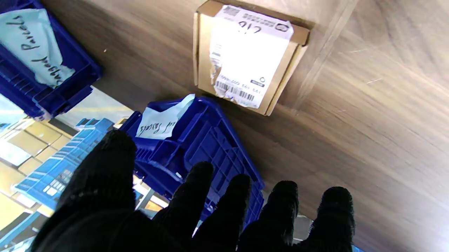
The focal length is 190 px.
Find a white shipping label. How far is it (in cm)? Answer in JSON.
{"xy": [251, 36], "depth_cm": 17.4}
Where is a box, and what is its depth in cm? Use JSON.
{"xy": [206, 72], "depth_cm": 24.0}
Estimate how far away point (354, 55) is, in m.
0.185
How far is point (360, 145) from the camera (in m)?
0.264
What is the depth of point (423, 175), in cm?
24.9
